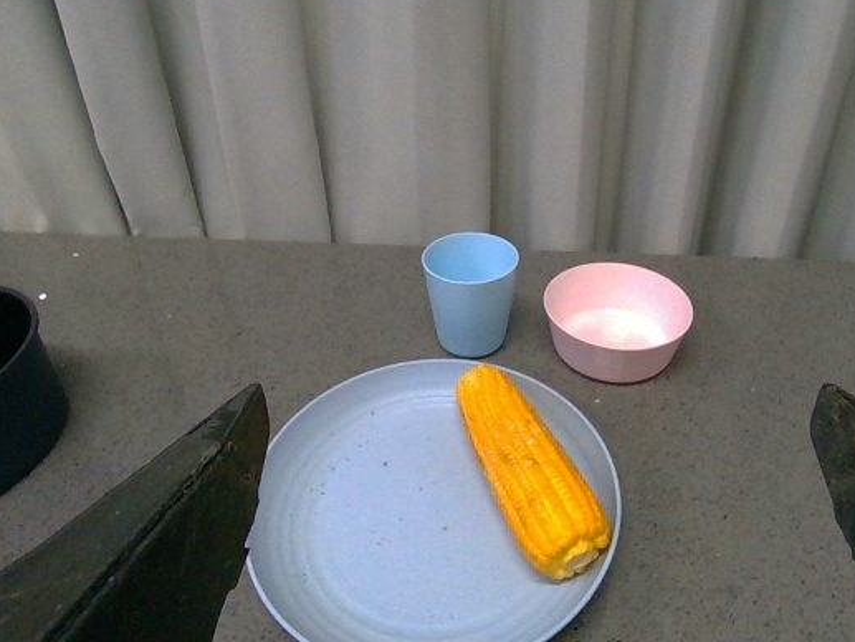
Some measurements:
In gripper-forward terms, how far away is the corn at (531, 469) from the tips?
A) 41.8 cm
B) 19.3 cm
B

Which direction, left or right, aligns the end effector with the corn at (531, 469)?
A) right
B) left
A

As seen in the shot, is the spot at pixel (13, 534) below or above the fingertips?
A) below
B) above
A

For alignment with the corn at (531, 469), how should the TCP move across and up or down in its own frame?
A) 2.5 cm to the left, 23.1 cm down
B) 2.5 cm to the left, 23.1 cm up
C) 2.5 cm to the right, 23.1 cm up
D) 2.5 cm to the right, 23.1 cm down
D

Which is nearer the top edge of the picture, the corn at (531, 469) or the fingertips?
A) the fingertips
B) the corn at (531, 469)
A

